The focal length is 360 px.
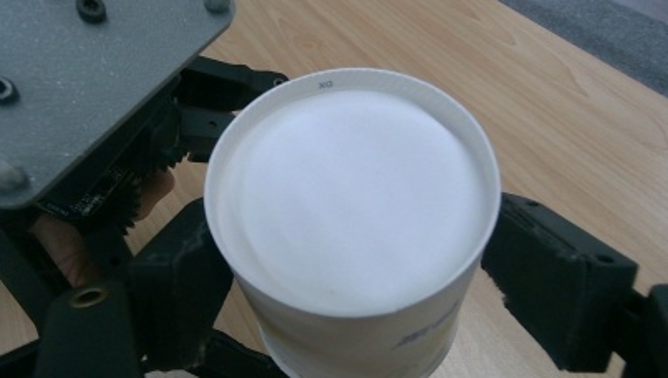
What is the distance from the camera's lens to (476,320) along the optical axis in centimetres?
22.6

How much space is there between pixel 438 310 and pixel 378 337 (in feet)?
0.041

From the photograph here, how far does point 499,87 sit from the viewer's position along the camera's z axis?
1.074 ft

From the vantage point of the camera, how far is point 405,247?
6.9 cm

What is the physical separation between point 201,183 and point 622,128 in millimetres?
346

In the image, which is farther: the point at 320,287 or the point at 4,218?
the point at 4,218

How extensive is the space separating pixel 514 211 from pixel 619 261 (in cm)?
2.2

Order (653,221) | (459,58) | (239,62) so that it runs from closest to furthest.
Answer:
(653,221) < (459,58) < (239,62)

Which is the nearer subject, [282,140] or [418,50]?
[282,140]

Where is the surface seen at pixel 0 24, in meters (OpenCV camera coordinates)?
(-0.058, -0.029, 0.062)

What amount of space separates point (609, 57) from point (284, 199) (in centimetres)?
149.6

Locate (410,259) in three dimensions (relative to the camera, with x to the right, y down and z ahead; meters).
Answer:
(0.014, 0.013, 0.067)

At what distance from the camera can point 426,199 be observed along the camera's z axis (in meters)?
0.074

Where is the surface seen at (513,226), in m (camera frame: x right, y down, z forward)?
(0.040, 0.008, 0.080)

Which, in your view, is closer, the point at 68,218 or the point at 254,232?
the point at 254,232

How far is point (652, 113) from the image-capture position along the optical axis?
299 millimetres

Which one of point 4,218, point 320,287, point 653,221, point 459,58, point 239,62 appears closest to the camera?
point 320,287

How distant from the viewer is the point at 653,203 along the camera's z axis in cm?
25.8

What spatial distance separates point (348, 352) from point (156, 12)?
0.264 feet

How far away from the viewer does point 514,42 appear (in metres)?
0.357

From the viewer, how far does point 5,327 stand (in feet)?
0.808

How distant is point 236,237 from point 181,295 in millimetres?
14

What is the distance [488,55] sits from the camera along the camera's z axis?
35.0 cm
